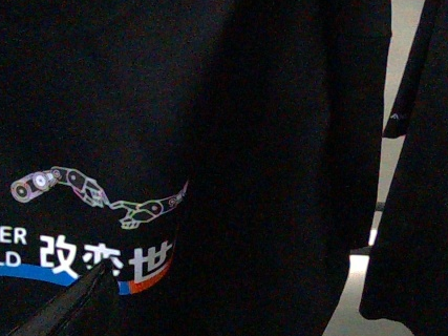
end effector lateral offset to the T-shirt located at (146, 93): Left 6.1 centimetres
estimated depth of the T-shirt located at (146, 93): 22.7 centimetres
